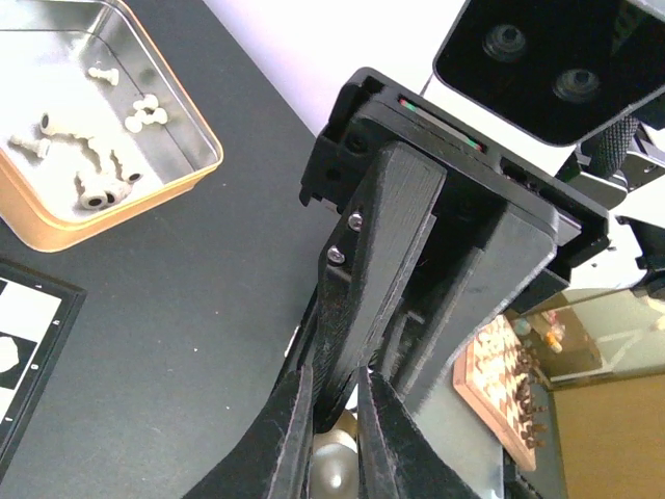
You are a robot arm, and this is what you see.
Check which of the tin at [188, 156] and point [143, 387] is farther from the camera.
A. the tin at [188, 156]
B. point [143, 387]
A
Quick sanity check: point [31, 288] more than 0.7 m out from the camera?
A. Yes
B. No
B
